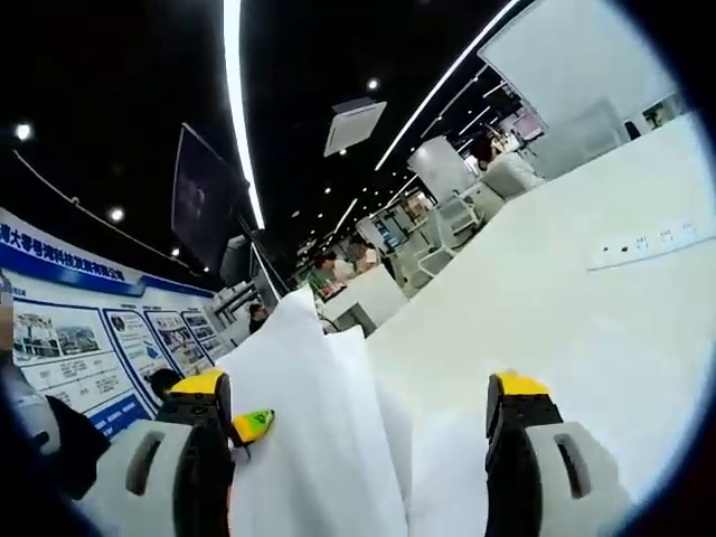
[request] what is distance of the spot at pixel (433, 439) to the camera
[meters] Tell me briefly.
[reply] From the lens, the spot at pixel (433, 439) is about 0.164 m away.
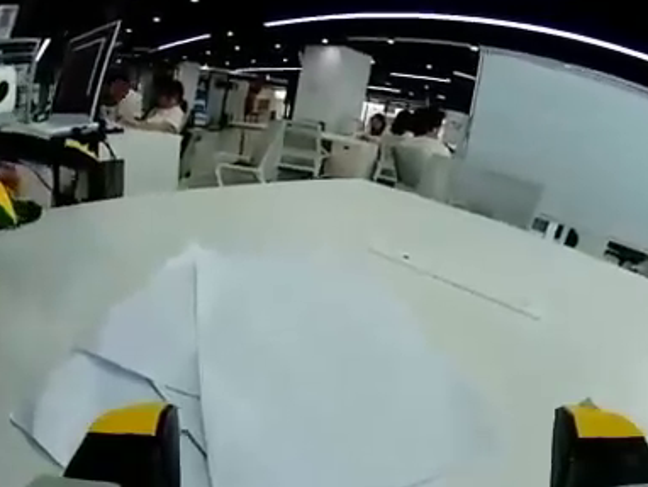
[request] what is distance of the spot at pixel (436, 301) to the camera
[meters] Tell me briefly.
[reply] From the lens, the spot at pixel (436, 301) is about 0.428 m away.
